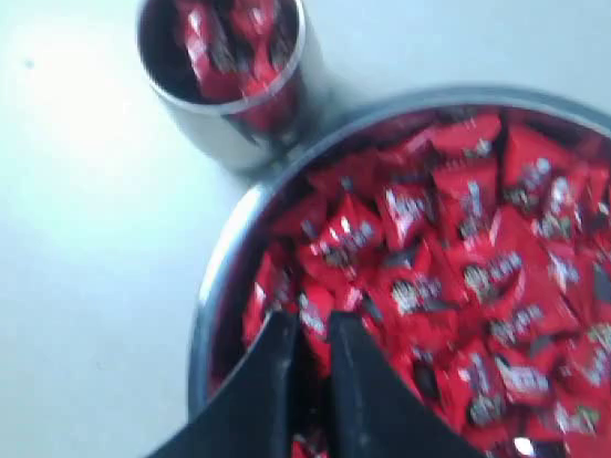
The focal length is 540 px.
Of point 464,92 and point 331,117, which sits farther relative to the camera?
point 331,117

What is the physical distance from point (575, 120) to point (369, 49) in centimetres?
10.8

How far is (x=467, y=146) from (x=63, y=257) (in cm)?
20.4

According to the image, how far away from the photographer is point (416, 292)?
0.238 m

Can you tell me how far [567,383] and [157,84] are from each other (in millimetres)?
201

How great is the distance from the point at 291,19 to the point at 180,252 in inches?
4.95

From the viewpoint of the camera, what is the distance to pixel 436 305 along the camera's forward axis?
239 millimetres

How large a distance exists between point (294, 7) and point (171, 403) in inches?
7.22

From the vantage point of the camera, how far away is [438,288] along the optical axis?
0.240 metres

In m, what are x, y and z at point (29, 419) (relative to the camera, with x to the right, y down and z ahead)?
(-0.130, 0.090, 0.267)

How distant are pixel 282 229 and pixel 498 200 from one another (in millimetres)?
98

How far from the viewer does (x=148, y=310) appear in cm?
27.0

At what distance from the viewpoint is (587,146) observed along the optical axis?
0.230 metres

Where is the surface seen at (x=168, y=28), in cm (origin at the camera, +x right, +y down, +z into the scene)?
(-5.6, -8.3, 22.3)

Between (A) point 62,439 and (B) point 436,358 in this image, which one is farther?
(A) point 62,439

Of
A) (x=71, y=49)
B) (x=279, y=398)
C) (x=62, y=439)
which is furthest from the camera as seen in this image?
(x=71, y=49)

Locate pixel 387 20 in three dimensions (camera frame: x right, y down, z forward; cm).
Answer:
(4.3, -10.9, 28.1)

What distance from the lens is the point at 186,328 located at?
0.266 metres

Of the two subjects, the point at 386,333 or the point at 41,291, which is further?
the point at 41,291

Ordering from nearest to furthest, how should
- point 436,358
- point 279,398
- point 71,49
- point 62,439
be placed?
point 279,398 < point 436,358 < point 62,439 < point 71,49

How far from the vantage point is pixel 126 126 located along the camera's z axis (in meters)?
0.290

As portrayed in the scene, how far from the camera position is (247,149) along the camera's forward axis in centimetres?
22.9

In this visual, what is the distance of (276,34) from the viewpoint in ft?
0.703
